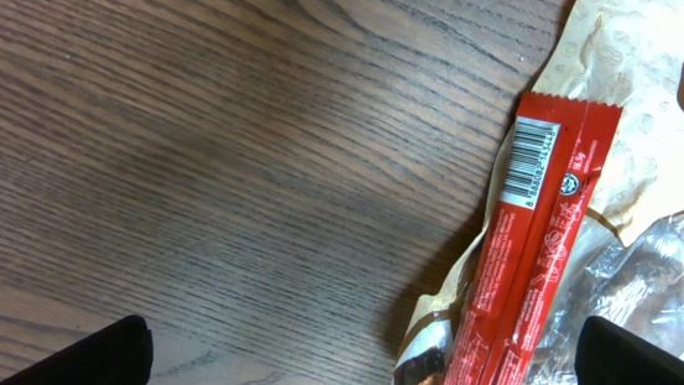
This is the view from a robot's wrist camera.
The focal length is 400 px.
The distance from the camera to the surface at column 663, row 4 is 135 mm.
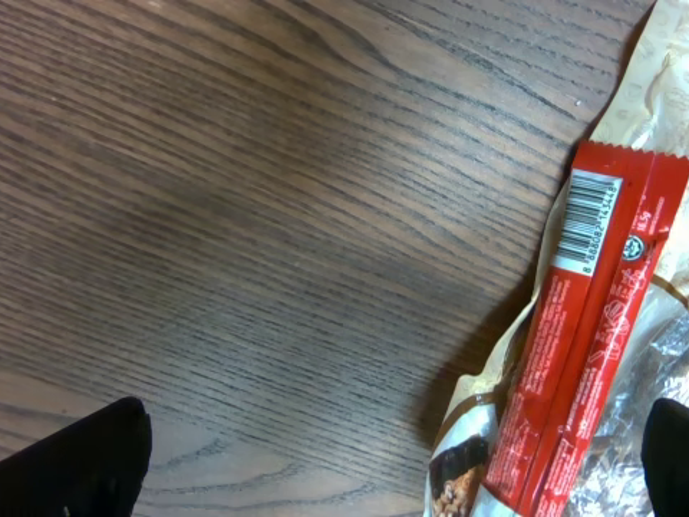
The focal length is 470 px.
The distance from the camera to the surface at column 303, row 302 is 169 mm.
